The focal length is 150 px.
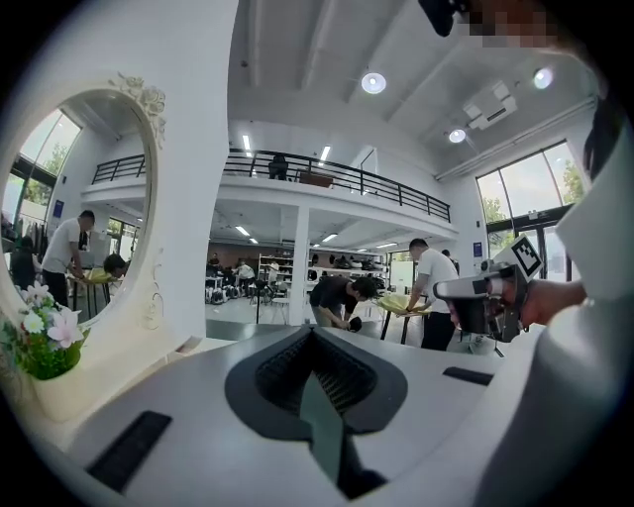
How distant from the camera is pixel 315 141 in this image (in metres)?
3.88

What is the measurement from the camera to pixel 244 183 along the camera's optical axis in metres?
2.57

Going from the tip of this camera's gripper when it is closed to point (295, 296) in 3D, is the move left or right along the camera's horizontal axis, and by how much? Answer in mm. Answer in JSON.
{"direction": "left", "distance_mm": 361}

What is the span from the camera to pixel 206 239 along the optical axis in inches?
34.53

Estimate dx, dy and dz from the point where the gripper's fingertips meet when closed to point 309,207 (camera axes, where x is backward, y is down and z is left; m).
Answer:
(-2.748, -0.966, 0.111)

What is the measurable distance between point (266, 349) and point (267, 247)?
5.95 meters

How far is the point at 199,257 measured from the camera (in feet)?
2.59

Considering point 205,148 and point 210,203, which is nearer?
point 205,148

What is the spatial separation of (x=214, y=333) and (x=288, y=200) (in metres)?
2.72

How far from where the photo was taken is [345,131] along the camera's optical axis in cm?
344.2

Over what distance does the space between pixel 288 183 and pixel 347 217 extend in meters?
1.47

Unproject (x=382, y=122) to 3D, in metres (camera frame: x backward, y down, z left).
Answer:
(-3.511, -4.101, -2.118)

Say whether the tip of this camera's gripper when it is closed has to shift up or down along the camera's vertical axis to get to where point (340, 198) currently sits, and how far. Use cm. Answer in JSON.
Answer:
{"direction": "up", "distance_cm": 121.1}

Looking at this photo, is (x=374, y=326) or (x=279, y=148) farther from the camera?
(x=279, y=148)

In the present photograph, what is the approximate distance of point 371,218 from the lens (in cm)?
321.5

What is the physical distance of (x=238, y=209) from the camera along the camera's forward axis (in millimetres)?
3166

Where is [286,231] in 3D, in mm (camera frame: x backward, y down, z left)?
(-4602, -708, 878)

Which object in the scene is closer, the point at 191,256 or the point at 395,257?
the point at 191,256

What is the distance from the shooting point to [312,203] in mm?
2883

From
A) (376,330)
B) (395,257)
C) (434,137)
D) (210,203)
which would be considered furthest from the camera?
(395,257)

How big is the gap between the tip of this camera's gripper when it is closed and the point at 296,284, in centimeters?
266.0

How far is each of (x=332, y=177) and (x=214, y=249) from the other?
510.8 centimetres

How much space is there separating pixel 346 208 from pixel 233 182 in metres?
2.35

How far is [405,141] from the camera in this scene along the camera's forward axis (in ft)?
12.35

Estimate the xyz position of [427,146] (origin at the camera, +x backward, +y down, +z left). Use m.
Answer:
(-3.907, -3.880, -4.047)

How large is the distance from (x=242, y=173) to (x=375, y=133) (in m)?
3.96

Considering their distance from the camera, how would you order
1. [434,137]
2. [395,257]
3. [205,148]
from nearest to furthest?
[205,148]
[434,137]
[395,257]
